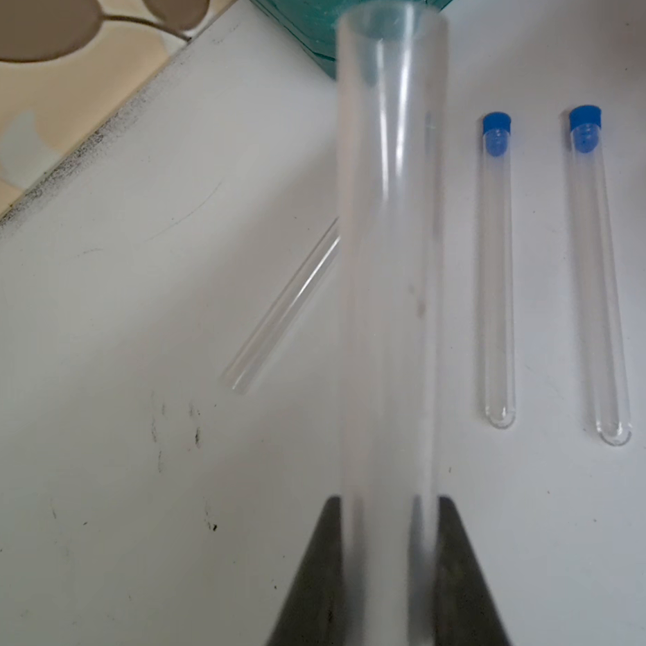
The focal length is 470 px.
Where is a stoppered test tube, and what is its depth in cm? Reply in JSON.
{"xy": [597, 287], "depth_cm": 22.6}
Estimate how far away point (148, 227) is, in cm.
33.0
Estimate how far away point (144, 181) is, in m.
0.35
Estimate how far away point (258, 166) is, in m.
0.32
